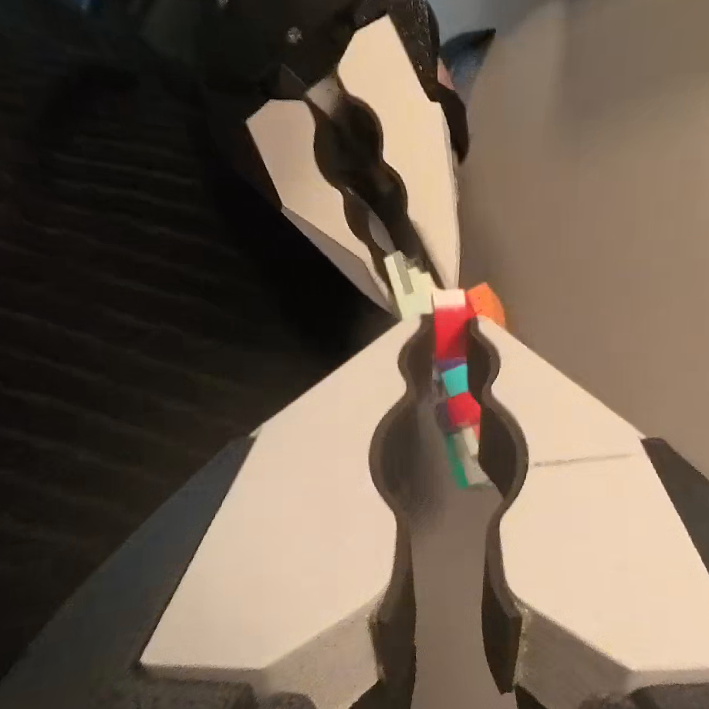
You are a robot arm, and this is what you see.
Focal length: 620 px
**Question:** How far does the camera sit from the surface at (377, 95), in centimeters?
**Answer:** 21.6 cm

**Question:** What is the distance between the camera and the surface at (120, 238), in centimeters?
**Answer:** 28.0 cm

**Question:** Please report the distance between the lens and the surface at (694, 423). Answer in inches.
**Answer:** 7.8 in

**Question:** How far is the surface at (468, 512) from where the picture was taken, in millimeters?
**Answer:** 263 mm

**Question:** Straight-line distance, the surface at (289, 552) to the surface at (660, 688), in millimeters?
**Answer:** 45 mm

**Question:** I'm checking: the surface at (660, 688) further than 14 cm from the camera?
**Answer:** no

